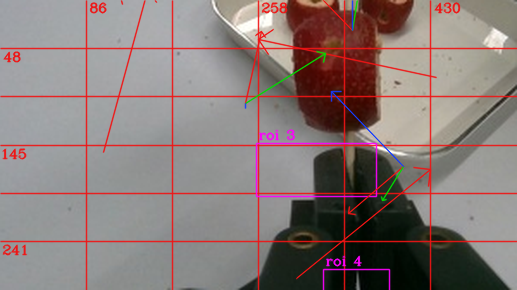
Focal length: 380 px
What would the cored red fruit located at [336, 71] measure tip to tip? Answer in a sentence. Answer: It's about 0.025 metres long.
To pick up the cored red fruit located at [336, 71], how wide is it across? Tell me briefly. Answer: Somewhere near 0.018 metres.
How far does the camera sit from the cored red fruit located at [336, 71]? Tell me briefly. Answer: Estimated at 0.075 metres.
